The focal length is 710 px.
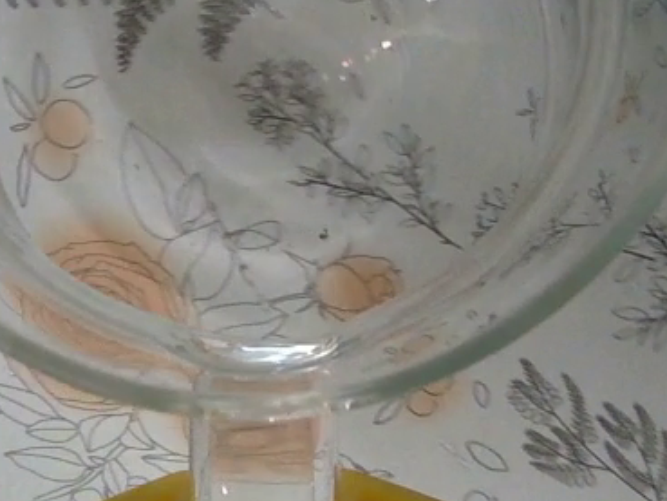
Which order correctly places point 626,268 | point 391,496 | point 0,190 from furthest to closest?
point 626,268 → point 0,190 → point 391,496

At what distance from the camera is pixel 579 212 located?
160mm

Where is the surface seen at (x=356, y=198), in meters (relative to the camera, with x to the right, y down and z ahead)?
(0.005, -0.011, 0.155)

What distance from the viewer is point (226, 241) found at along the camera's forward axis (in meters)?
0.15

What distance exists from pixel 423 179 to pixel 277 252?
0.117 feet

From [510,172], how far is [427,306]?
1.35 inches

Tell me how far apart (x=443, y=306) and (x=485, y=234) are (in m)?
0.02

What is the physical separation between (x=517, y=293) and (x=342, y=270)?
0.127 ft

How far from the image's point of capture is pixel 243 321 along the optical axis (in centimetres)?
15.5

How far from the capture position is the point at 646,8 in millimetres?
158

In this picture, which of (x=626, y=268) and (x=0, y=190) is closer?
(x=0, y=190)

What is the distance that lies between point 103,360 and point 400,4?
100 mm

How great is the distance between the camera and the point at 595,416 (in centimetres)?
16.9

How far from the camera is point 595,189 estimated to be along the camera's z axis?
0.525ft

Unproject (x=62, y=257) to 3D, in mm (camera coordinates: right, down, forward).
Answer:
(-59, 2, 147)

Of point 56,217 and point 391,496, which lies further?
point 56,217

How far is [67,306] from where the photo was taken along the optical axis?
0.15 m

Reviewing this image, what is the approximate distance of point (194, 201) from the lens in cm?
15.0

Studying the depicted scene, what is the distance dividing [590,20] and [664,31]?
1.7cm

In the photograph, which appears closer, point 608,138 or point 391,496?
point 391,496

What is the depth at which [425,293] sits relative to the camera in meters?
0.16

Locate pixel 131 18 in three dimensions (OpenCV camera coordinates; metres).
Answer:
(-0.042, -0.049, 0.144)

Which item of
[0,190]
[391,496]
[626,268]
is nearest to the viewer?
[391,496]
